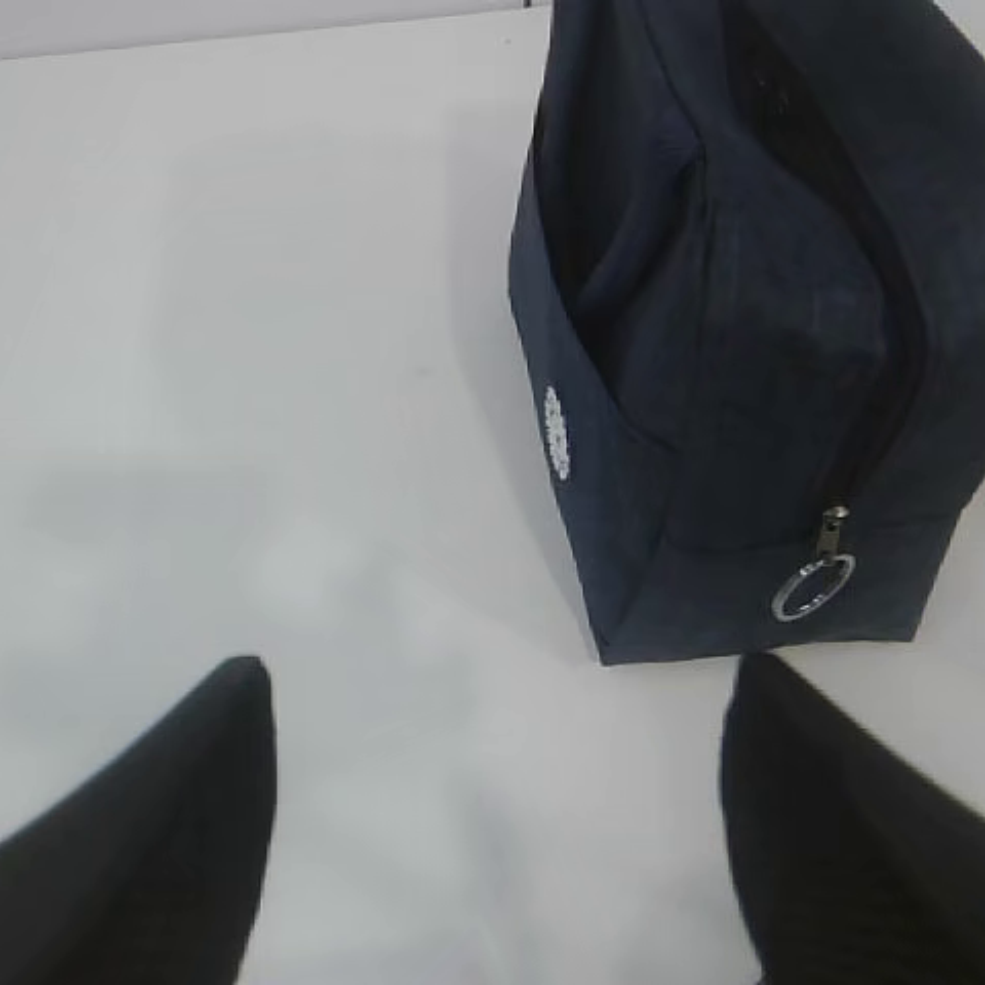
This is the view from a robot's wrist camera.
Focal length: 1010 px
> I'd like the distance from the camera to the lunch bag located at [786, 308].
Estimated at 0.247 m.
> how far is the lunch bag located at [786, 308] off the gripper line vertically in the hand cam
Estimate: 0.019 m up.
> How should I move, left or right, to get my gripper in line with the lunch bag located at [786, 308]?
Right!
